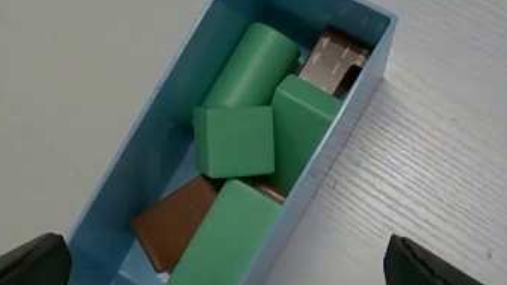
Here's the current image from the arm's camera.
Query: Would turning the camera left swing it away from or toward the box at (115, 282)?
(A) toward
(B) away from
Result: (A)
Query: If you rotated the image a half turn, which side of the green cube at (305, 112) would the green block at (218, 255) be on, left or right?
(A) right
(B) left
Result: (A)
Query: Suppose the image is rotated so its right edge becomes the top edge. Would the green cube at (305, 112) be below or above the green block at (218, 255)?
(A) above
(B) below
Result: (A)
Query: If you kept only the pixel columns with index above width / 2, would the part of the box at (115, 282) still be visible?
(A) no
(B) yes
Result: (A)
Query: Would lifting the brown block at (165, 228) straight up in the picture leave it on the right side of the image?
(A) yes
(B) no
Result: (B)
